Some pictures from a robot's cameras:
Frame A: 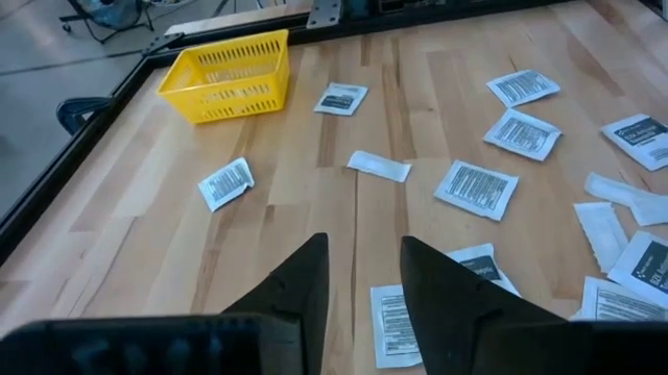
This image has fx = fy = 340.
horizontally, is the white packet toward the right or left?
Right.

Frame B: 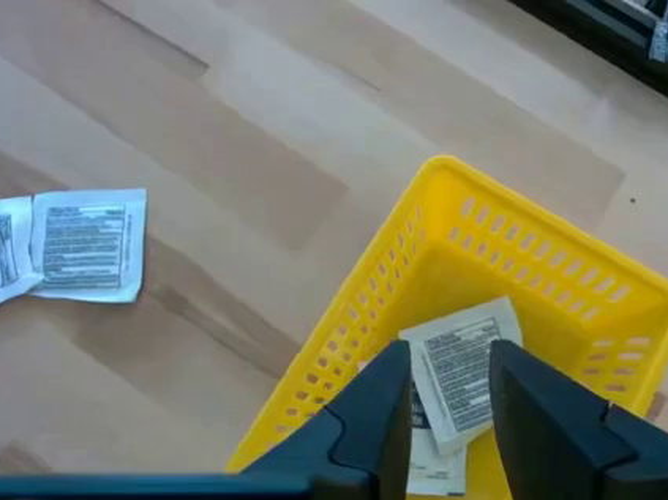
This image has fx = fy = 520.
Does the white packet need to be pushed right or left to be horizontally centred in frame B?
Right.

